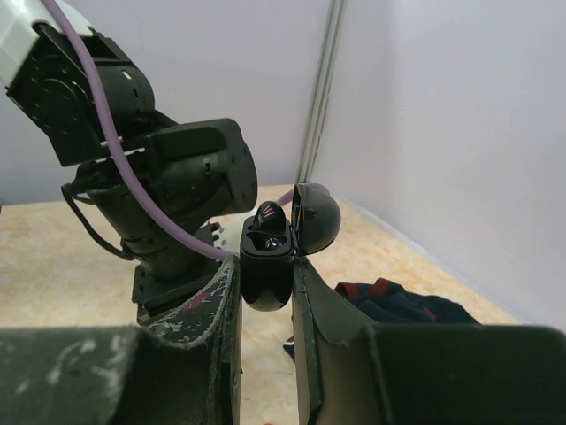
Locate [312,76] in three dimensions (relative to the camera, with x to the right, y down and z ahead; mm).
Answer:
(78, -364, 907)

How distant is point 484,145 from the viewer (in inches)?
23.60

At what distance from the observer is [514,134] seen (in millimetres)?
556

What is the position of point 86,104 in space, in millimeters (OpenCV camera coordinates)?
(-128, -72, 223)

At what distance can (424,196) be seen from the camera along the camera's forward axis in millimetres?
717

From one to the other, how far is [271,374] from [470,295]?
41.0 cm

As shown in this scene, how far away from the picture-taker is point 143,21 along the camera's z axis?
0.661 meters

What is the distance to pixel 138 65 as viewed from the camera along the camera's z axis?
2.263 ft

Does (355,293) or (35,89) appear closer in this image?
(35,89)

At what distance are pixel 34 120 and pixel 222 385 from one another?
23.8 centimetres

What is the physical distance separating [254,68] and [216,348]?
0.836 m

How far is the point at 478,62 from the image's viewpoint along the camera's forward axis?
1.933ft

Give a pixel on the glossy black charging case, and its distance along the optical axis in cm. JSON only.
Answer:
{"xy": [269, 241], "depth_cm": 13.1}

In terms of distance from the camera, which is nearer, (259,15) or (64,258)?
(64,258)

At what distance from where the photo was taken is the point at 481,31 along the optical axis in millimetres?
578

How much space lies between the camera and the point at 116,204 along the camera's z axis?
25.1 cm

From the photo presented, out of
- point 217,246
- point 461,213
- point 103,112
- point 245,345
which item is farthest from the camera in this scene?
point 461,213

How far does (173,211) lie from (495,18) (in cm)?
61.3
